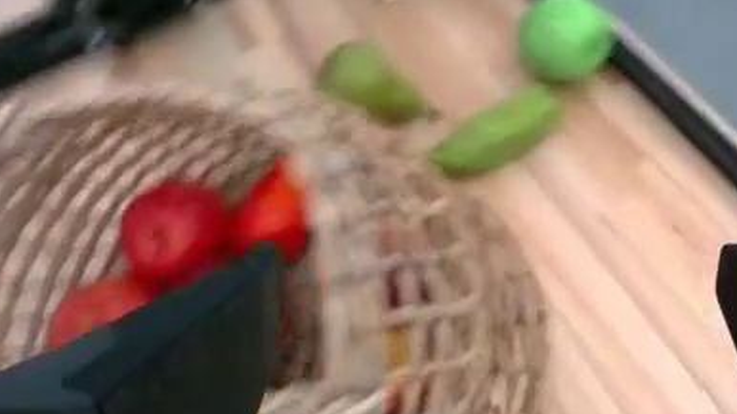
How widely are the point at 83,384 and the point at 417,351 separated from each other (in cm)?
23.7

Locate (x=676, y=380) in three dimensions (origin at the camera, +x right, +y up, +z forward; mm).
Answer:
(223, -126, 431)

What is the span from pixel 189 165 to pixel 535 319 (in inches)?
11.58

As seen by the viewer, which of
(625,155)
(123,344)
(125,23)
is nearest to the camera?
(123,344)

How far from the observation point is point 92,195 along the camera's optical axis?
1.526 feet

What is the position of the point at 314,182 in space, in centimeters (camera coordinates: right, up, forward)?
(-2.2, 1.1, 27.1)

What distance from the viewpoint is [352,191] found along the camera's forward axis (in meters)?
0.28

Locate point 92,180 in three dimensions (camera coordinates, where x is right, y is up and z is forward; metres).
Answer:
(-0.189, 0.020, 0.457)

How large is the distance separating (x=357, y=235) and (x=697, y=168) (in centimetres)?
37.5

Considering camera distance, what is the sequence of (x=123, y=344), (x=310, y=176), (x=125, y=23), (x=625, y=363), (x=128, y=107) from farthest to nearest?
(x=125, y=23)
(x=625, y=363)
(x=128, y=107)
(x=310, y=176)
(x=123, y=344)

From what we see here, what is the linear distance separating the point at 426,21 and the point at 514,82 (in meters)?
0.12

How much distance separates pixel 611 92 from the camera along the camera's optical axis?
21.85 inches

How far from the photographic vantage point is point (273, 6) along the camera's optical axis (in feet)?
2.22

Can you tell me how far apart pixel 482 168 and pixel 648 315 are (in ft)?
0.58

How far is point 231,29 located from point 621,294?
0.47 m

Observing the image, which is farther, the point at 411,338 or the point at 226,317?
the point at 411,338

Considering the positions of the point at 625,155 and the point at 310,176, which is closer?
the point at 310,176

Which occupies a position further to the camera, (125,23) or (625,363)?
(125,23)

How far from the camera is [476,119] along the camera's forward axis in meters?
0.53

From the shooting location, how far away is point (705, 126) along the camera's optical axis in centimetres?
50.3

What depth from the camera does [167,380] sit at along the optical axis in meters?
0.07

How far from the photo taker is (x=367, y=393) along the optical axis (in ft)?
0.82

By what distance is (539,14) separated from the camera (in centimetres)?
52.6
